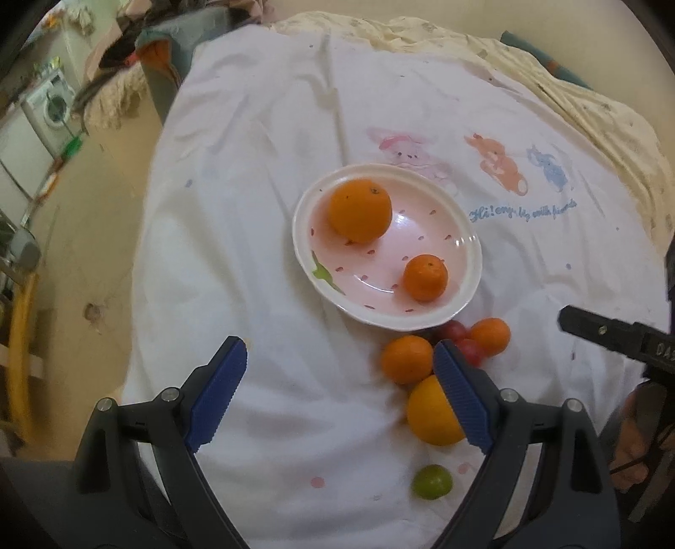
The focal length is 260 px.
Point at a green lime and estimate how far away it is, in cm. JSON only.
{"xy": [432, 481], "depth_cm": 14.2}
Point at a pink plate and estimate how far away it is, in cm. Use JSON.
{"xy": [422, 236], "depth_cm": 28.4}
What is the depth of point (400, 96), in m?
0.404
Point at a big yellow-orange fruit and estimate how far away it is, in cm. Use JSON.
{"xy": [430, 416], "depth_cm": 16.0}
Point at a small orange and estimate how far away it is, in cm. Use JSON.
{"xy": [425, 278], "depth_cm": 22.0}
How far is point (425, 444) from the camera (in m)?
0.174
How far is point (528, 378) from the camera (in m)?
0.196
